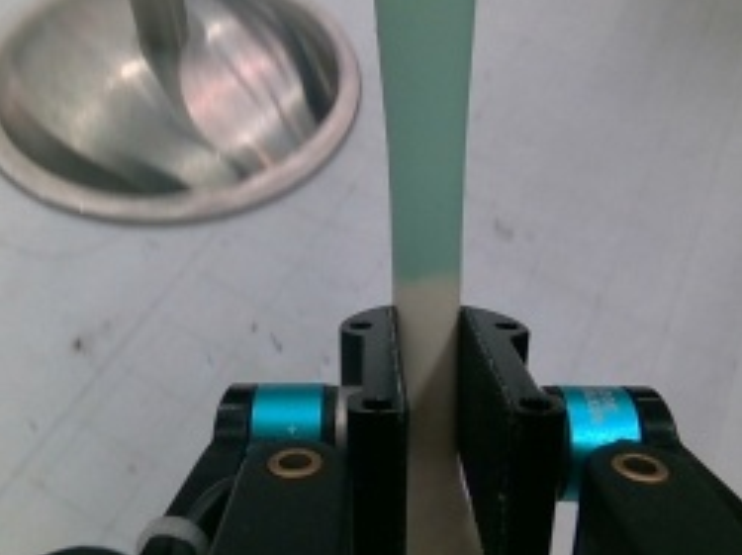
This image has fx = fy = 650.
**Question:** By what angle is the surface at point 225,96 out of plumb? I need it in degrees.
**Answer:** 84

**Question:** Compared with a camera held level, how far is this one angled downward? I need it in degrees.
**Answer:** 55

